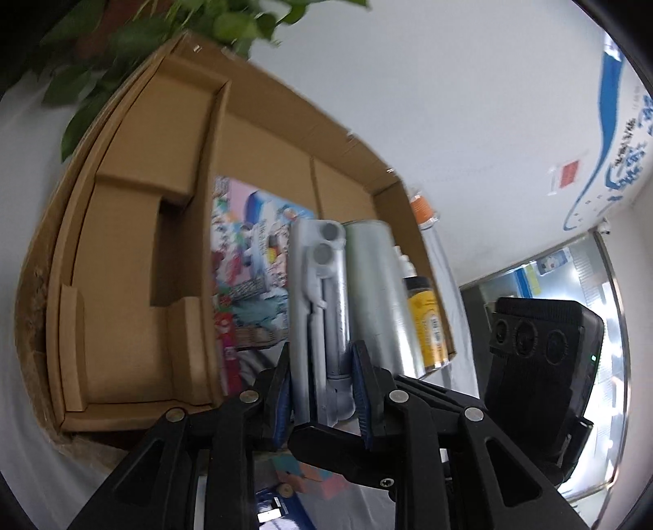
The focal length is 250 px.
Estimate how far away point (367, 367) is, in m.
0.094
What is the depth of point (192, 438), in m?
0.061
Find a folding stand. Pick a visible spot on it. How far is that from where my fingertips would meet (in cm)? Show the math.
Where the fingertips would meet: at (327, 343), depth ≈ 13.1 cm
Folding stand: at (320, 310), depth ≈ 10.7 cm
Forward = object depth - fingertip depth = 10.7 - 13.1 = -2.4 cm
Right of the fingertips ≈ -0.3 cm
Down from the fingertips ≈ -2.1 cm
Total distance = √(forward² + right² + down²) = √((-2.4)² + (-0.3)² + (-2.1)²) = 3.2 cm
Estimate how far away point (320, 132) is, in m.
0.289
